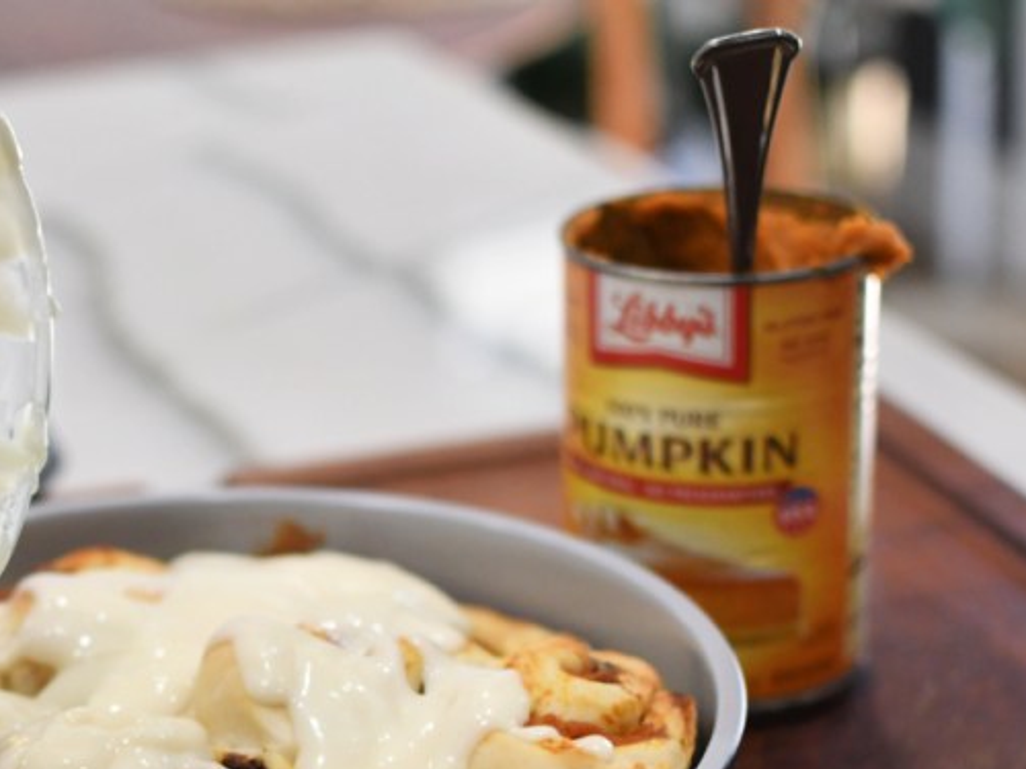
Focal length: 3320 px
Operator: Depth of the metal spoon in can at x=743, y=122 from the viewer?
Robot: 80.0 cm
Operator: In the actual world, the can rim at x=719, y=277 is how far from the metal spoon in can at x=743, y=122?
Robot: 3.8 cm
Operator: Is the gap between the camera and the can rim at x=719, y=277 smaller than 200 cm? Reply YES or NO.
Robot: YES
